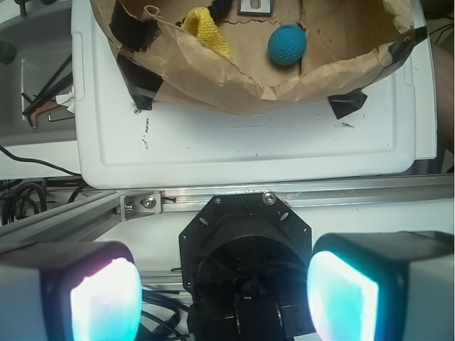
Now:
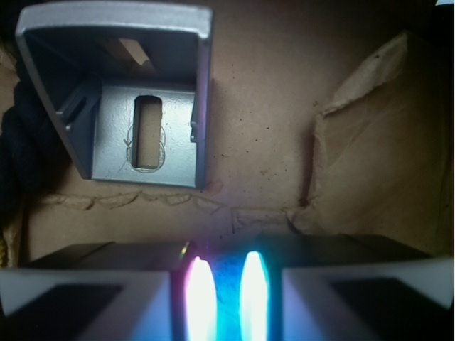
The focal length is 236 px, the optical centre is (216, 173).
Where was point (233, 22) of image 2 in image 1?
out of view
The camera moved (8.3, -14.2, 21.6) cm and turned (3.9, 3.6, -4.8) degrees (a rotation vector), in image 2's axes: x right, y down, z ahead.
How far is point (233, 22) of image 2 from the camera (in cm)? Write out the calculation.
Match in image 1: out of view, so can't triangulate
Estimated depth ≈ 8.4 cm
